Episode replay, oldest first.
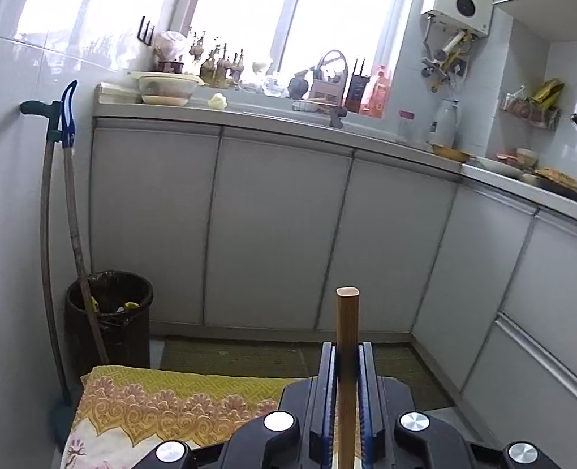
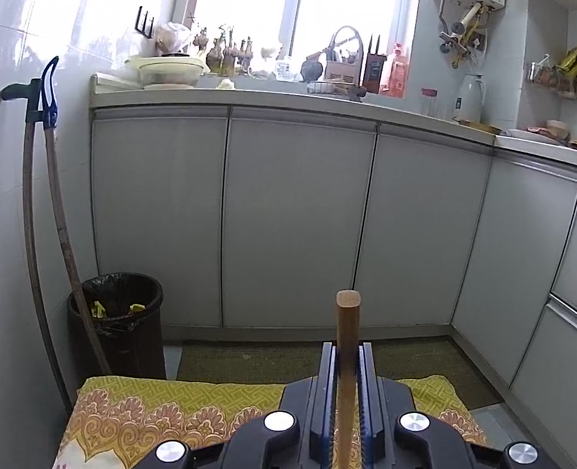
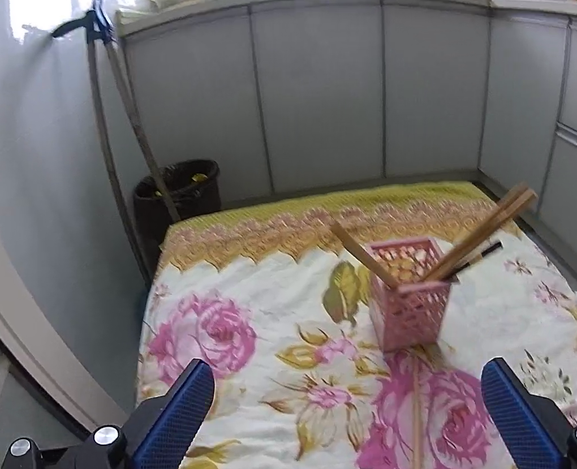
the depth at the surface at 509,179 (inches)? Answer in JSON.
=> {"estimate_in": 40.8}
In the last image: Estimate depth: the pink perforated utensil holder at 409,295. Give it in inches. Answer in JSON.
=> {"estimate_in": 12.2}
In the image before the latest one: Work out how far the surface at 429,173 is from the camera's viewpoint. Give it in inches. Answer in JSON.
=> {"estimate_in": 38.1}
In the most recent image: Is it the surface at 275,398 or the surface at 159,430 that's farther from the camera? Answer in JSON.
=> {"estimate": "surface at 275,398"}
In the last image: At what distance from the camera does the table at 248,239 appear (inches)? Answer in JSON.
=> {"estimate_in": 22.3}
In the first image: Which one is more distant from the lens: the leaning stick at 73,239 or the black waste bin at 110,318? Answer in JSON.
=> {"estimate": "black waste bin"}
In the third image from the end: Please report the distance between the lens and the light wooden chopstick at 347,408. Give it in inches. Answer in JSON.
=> {"estimate_in": 4.4}
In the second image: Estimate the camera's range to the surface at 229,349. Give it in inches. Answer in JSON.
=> {"estimate_in": 42.6}
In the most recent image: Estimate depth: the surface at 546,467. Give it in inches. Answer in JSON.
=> {"estimate_in": 2.1}
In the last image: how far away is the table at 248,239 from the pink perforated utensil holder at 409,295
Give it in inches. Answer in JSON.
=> {"estimate_in": 12.4}
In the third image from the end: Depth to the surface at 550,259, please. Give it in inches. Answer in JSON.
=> {"estimate_in": 27.1}
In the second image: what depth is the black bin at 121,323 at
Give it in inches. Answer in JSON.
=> {"estimate_in": 27.1}
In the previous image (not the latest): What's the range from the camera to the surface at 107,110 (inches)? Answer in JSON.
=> {"estimate_in": 32.5}
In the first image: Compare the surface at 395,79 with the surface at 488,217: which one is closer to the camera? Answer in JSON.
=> {"estimate": "surface at 488,217"}
